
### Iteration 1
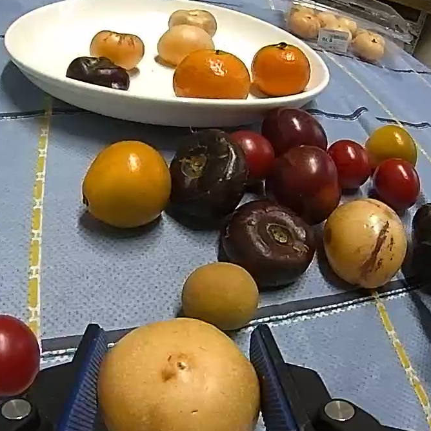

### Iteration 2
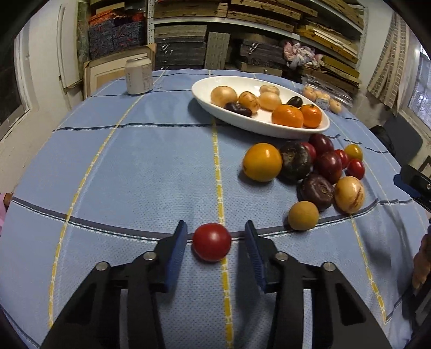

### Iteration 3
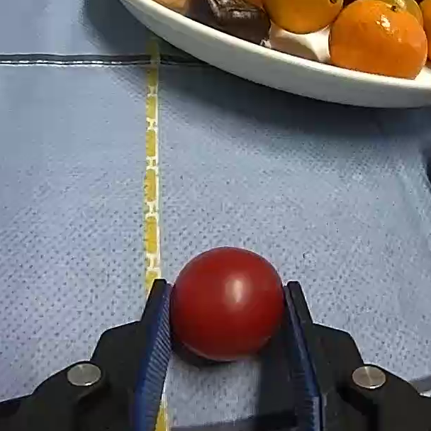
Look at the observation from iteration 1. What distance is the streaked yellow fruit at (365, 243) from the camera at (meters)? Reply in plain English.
Roughly 0.165 meters from the viewpoint.
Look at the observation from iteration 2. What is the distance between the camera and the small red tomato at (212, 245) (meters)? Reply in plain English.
About 0.103 meters from the camera.
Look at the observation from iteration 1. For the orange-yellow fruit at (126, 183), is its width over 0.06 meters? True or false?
false
